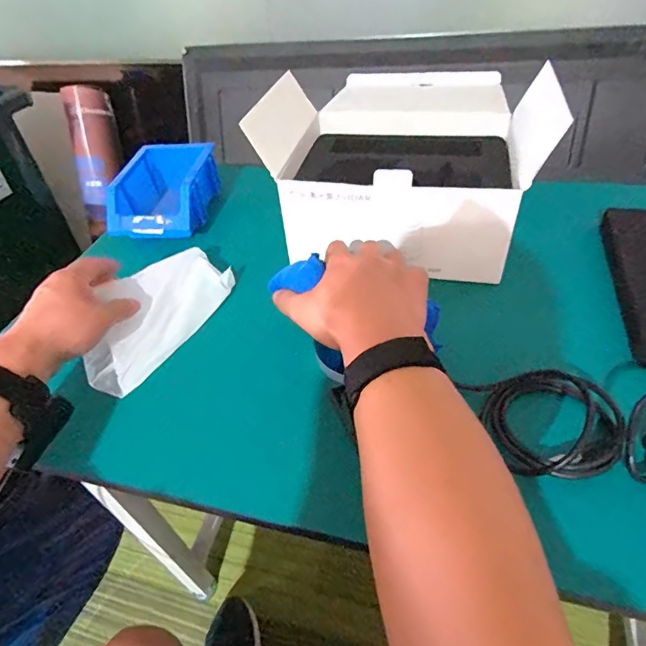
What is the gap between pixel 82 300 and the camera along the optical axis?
0.415 m

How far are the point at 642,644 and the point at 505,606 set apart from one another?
2.654 ft

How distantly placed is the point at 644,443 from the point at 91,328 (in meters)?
0.489

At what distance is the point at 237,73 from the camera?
97.5 centimetres

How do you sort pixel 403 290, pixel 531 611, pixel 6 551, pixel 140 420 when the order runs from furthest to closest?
pixel 6 551 > pixel 140 420 > pixel 403 290 > pixel 531 611

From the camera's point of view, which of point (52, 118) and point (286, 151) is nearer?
point (286, 151)

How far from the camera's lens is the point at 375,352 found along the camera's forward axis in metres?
0.304

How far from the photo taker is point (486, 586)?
0.640 feet

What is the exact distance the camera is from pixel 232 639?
2.885 ft

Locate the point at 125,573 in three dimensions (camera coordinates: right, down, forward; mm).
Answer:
(-436, 552, 992)

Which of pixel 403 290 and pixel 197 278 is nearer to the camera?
pixel 403 290

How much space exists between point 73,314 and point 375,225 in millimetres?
321

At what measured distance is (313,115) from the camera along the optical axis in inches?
24.22

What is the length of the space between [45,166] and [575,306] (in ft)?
4.933

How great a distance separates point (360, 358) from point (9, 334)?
11.35 inches

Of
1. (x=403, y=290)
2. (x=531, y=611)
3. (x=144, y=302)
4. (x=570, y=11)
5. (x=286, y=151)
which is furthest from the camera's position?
(x=570, y=11)

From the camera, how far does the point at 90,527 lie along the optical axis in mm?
1028

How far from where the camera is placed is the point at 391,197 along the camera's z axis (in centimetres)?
48.3

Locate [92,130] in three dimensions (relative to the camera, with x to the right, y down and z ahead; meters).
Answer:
(-0.628, -0.524, 1.227)

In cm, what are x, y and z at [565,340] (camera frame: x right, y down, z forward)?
(25.4, 1.8, 47.2)

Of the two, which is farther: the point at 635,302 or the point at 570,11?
the point at 570,11

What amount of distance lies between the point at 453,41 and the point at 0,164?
3.299ft

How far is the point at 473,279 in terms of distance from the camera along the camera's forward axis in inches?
21.13
